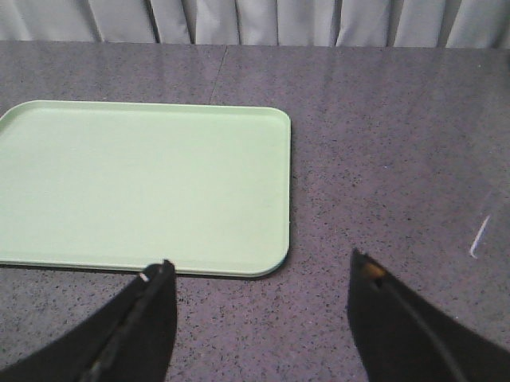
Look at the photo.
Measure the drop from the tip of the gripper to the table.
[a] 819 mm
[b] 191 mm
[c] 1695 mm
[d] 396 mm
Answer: [b]
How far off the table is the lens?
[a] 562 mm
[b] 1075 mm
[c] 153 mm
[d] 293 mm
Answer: [d]
